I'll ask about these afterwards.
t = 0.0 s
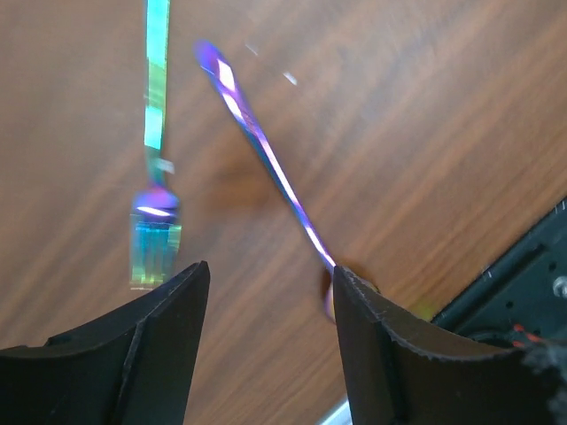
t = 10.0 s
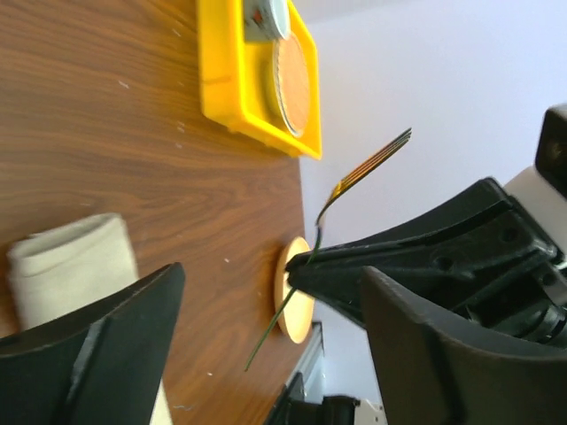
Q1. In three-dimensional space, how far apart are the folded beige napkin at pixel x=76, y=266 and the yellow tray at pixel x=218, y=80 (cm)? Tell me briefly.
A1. About 26.9 centimetres, straight-line.

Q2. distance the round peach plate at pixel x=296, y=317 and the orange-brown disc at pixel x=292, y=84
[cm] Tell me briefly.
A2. Roughly 44.8 centimetres.

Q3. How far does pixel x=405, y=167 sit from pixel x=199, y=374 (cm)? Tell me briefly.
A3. 59.8 centimetres or so.

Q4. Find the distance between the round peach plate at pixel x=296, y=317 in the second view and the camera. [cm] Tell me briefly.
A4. Depth: 69.0 centimetres.

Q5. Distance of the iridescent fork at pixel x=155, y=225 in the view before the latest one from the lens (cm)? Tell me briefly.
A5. Its depth is about 21.0 centimetres.

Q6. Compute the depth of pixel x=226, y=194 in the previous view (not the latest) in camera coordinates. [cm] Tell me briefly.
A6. 20.9 centimetres, roughly.

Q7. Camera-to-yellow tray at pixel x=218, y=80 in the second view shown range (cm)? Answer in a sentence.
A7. The yellow tray at pixel x=218, y=80 in the second view shown sits about 40.0 centimetres away.

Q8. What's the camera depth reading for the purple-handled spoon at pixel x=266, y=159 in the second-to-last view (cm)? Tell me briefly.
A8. The depth is 20.5 centimetres.

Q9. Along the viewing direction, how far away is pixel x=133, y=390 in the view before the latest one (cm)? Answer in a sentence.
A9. The camera is 7.5 centimetres from pixel x=133, y=390 in the view before the latest one.

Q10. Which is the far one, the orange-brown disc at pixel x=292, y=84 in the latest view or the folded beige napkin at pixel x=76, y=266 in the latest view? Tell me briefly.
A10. That's the orange-brown disc.

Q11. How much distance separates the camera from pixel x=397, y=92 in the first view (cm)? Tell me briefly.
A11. About 20.3 centimetres.

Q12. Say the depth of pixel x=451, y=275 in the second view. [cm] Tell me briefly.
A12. 16.9 centimetres.

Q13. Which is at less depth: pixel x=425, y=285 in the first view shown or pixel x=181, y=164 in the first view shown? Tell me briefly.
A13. Pixel x=181, y=164 in the first view shown is in front.

